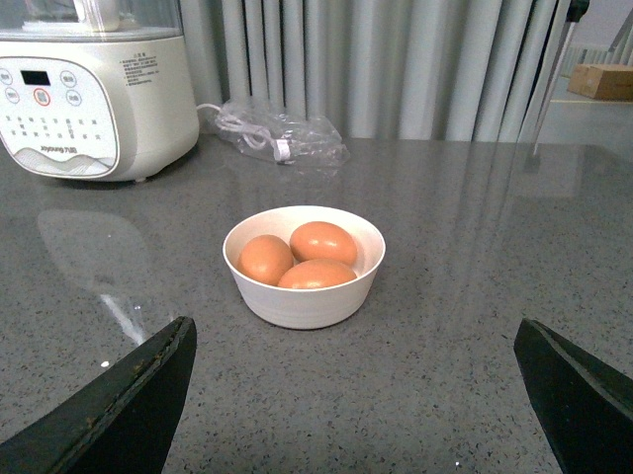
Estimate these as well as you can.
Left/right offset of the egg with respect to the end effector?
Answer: Left: 0.4 cm.
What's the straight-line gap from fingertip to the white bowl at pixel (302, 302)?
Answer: 15.2 cm.
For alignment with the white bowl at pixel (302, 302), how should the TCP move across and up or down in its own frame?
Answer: Left: 1.8 cm, down: 8.9 cm.
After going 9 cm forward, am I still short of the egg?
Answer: Yep.
